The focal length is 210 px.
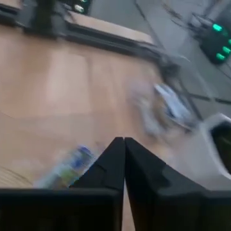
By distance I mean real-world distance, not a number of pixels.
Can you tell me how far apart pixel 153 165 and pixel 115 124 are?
1.212 feet

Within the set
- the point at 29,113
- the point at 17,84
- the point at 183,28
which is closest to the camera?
the point at 29,113

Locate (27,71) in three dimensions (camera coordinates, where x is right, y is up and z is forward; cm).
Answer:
(-19.2, 9.6, 44.0)

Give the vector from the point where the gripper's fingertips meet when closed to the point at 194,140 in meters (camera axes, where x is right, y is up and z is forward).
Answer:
(0.117, -0.020, 0.216)

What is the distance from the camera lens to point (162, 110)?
0.52m

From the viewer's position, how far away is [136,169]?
0.08 m

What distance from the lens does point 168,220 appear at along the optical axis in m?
0.05

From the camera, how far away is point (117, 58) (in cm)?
61.9

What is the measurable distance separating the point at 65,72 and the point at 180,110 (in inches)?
11.62

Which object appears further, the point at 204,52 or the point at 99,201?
the point at 204,52

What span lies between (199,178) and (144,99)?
240 millimetres

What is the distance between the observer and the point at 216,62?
3.44 metres

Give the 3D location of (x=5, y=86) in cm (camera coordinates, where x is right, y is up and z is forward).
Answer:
(-21.6, 5.7, 39.2)

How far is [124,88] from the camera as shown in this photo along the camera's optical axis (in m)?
0.54

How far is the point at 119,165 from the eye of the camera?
0.07 m

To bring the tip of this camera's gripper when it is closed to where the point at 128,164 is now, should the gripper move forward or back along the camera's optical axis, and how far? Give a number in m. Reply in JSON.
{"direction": "back", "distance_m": 0.023}

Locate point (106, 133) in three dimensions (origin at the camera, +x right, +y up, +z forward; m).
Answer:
(-0.018, -0.036, 0.419)

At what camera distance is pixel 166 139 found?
467mm

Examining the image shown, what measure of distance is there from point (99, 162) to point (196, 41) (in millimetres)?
4151

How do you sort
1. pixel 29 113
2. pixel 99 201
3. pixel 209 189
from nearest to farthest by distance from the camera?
pixel 99 201, pixel 209 189, pixel 29 113

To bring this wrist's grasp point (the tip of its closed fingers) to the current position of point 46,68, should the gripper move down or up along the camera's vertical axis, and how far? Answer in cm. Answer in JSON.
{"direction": "up", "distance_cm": 12.8}

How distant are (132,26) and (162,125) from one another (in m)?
2.97

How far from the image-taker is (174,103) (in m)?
0.54

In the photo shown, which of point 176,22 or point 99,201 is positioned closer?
point 99,201

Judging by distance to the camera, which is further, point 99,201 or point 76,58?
point 76,58

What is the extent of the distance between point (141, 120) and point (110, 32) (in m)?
0.37

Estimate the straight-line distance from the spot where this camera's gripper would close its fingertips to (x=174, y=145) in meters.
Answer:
0.38
